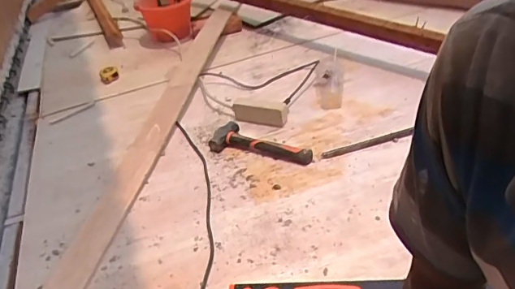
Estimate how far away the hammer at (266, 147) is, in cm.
120.3
